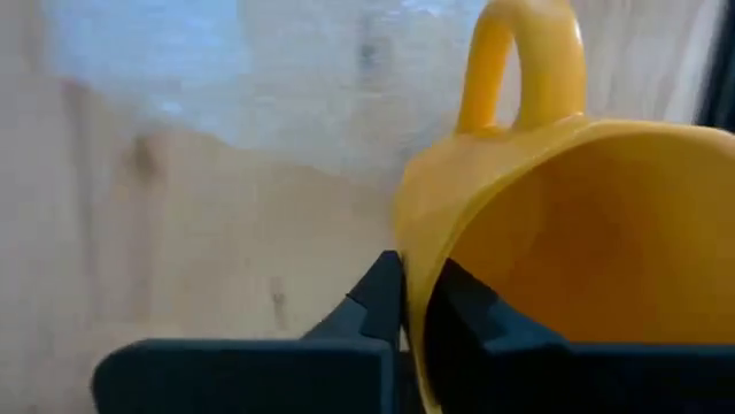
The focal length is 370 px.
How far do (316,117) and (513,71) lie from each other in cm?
10.1

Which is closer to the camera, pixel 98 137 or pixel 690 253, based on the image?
pixel 690 253

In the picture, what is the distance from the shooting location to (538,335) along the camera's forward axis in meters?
0.060

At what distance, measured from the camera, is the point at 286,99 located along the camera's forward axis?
0.176 metres

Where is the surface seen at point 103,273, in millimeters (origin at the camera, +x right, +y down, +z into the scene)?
(-135, 32, 187)

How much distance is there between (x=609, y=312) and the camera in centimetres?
11.9

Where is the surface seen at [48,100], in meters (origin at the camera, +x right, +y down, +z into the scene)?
(-0.146, -0.050, 0.167)

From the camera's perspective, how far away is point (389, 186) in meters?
0.190

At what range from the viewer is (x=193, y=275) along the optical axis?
19.1 centimetres

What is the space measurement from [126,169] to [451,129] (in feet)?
0.522

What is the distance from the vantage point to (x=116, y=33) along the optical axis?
0.537 ft

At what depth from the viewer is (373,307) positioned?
0.071 m

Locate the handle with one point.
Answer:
(519, 63)

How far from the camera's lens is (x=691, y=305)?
4.12 inches

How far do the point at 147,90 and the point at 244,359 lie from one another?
0.177m

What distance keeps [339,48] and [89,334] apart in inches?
7.65

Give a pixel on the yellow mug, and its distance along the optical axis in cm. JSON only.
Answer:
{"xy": [540, 247], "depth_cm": 13.3}

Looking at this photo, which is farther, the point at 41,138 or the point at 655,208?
the point at 41,138
